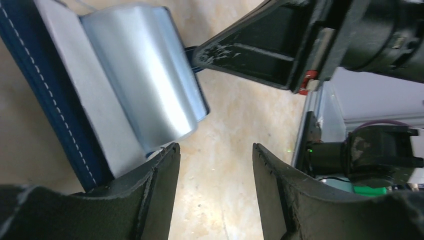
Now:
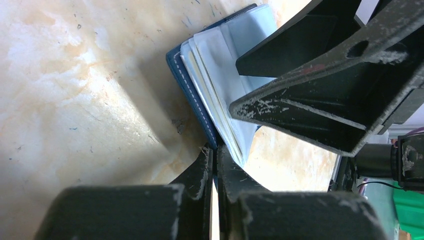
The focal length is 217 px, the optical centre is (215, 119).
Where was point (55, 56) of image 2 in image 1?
out of view
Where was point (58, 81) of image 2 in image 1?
out of view
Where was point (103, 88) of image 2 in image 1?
out of view
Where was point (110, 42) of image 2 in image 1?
out of view
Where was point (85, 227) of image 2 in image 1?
on the gripper
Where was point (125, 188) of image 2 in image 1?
on the gripper
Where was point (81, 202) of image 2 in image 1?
on the gripper
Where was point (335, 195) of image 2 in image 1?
on the gripper
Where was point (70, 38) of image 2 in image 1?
out of view
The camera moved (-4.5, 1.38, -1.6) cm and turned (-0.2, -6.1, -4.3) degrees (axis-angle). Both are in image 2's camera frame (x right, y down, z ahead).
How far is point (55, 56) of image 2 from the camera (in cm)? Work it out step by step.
In image 1: out of view, so can't triangulate
Estimated depth ≈ 10.5 cm
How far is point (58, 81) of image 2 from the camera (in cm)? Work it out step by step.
In image 1: out of view, so can't triangulate
Estimated depth ≈ 10.6 cm
